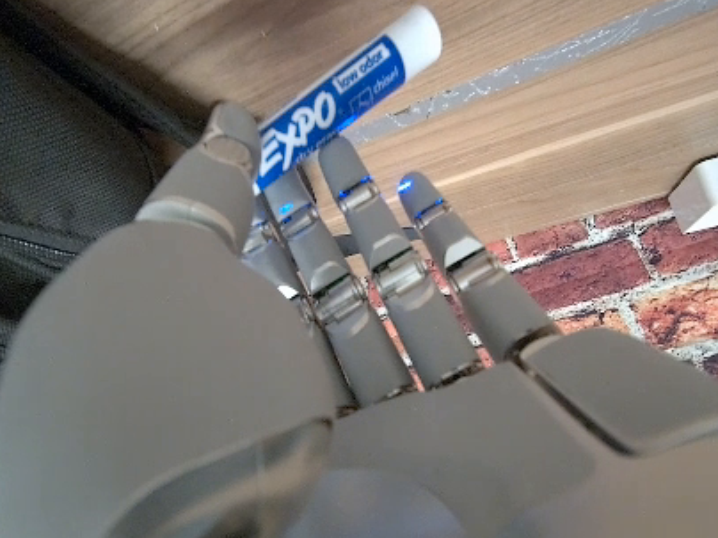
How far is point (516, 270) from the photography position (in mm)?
505

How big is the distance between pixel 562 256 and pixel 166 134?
1.492 feet

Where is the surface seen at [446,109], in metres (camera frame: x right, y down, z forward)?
(0.061, -0.102, 0.288)

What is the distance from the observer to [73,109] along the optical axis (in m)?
0.153

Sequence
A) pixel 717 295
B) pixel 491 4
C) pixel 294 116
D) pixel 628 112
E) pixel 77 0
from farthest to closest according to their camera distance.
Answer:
pixel 717 295, pixel 628 112, pixel 491 4, pixel 77 0, pixel 294 116

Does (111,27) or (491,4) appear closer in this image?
(111,27)

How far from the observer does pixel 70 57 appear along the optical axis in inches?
7.19

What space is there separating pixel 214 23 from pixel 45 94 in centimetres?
9.3

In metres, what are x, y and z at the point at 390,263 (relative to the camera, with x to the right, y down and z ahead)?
(0.010, -0.001, 0.125)

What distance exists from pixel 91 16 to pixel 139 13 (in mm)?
22

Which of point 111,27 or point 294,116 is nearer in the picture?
point 294,116

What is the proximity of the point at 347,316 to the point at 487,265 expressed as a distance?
4.3cm

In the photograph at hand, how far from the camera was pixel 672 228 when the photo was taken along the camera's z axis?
0.472m

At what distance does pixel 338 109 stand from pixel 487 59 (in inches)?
6.25

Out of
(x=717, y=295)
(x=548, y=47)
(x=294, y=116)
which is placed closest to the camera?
(x=294, y=116)

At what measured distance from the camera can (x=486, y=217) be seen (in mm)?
451

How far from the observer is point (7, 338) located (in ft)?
0.571

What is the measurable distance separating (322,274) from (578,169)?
0.348m

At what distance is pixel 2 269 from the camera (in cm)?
17.1

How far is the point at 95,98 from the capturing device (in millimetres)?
200

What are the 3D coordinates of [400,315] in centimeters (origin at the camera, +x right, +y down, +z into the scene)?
(1.2, 1.3, 11.7)

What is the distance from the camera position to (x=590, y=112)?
31.5 centimetres

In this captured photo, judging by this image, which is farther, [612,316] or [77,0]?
[612,316]
